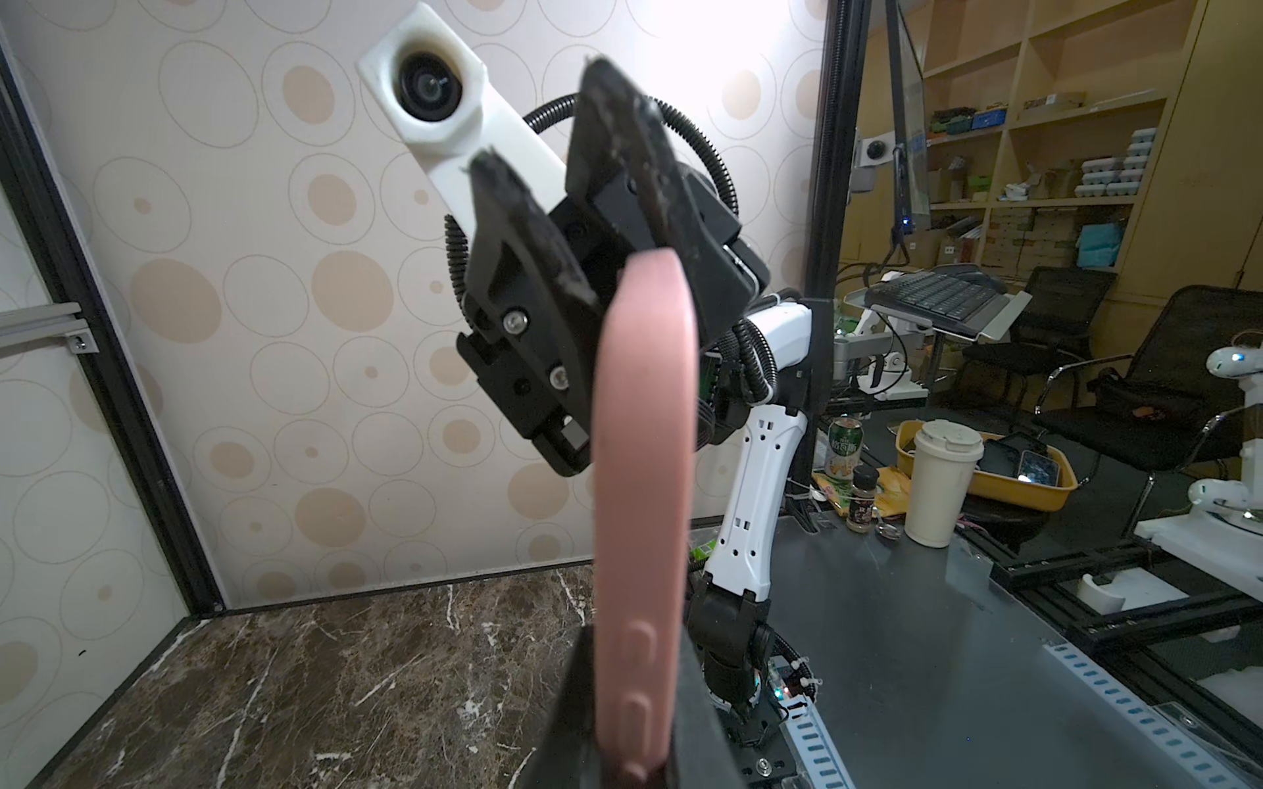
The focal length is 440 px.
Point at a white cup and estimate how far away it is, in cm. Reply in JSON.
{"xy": [949, 445], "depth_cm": 68.6}
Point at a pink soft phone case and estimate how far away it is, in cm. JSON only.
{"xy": [651, 615], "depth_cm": 5.6}
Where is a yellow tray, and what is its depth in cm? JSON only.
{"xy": [1041, 497], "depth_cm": 98.7}
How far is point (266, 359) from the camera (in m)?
0.634
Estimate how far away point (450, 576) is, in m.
0.792
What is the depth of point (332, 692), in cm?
55.0
